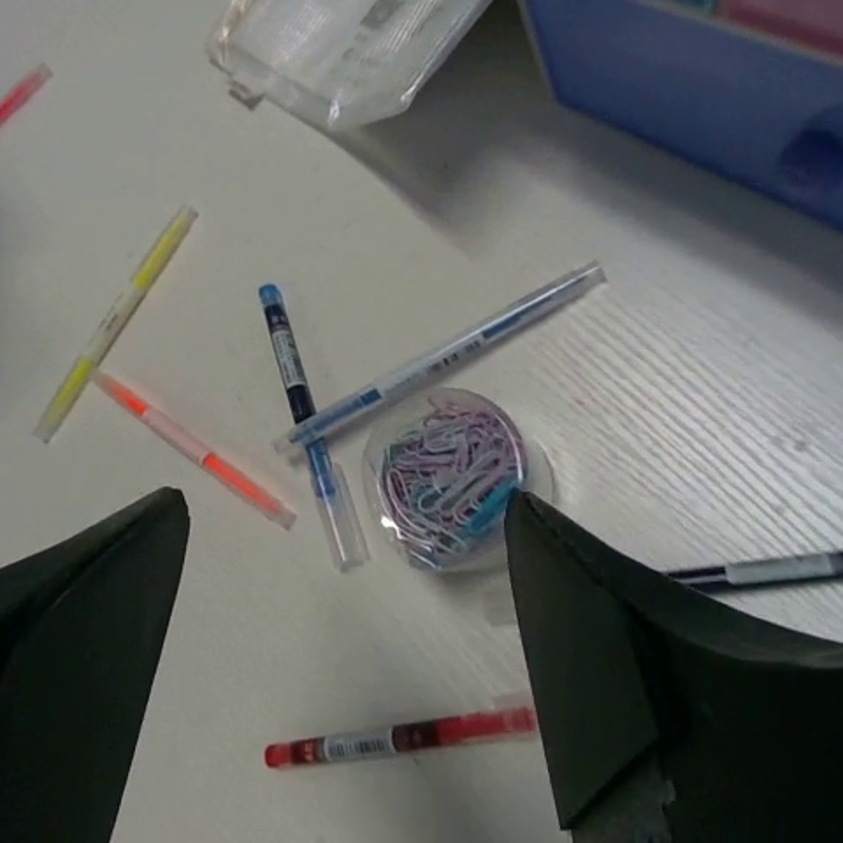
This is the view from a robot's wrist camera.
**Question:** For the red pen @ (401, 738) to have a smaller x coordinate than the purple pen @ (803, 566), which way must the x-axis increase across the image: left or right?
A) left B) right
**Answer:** B

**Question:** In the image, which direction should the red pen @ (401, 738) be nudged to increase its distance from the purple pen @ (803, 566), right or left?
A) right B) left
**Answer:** B

